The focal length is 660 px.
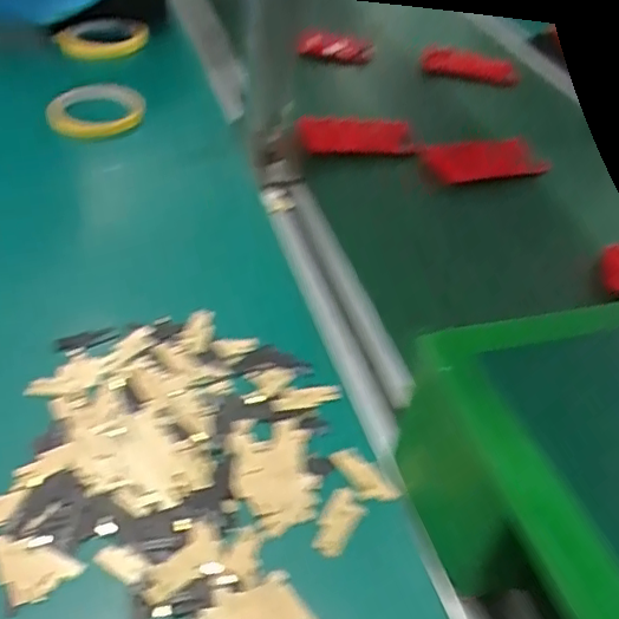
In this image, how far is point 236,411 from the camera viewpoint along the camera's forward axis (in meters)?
0.41

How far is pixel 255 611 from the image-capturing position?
12.63 inches

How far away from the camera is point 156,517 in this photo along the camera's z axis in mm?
352

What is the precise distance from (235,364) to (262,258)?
22.88 inches

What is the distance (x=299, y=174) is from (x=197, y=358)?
226 mm

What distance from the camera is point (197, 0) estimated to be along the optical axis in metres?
0.81

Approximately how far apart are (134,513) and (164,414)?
64 millimetres

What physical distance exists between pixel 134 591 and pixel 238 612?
0.172 feet

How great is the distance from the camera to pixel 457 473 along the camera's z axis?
0.33 metres

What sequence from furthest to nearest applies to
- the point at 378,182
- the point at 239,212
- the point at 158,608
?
the point at 239,212 > the point at 378,182 > the point at 158,608

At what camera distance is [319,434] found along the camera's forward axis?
1.313 feet

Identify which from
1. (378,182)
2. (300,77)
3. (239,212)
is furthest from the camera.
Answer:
(239,212)

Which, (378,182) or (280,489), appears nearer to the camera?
(280,489)

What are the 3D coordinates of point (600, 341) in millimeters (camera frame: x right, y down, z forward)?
(148, 17, 335)

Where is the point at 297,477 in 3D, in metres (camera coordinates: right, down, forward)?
(-0.007, 0.096, 0.378)

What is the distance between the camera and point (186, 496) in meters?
0.36

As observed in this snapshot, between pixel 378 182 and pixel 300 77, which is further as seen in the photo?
pixel 300 77

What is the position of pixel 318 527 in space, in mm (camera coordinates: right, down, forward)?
(5, 118, 358)

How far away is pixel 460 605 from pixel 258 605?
10.3cm

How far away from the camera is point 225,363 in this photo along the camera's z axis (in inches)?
17.11

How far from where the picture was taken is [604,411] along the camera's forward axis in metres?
0.34

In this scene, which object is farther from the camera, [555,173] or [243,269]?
[243,269]

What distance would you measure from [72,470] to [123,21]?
24.50 inches
